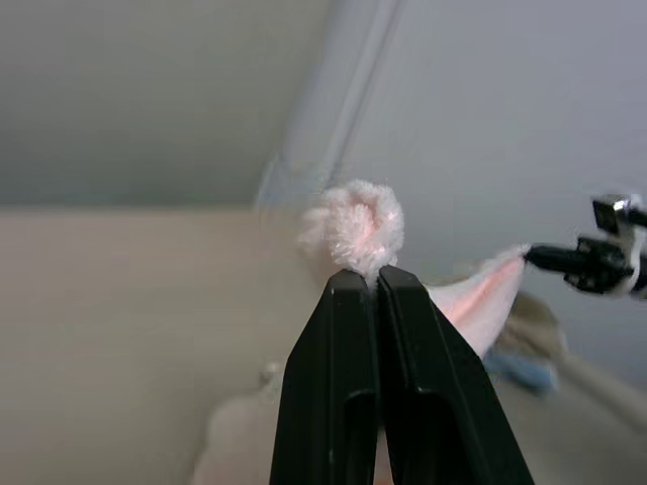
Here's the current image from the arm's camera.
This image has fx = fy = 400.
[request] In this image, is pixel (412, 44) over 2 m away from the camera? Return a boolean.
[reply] False
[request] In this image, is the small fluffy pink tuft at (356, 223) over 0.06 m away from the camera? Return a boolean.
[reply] True
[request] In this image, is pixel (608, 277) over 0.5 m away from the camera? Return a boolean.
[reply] False
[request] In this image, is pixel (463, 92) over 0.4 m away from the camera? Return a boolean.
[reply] True
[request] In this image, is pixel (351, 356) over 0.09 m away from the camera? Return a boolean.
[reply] False
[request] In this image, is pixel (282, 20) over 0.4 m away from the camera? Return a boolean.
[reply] True
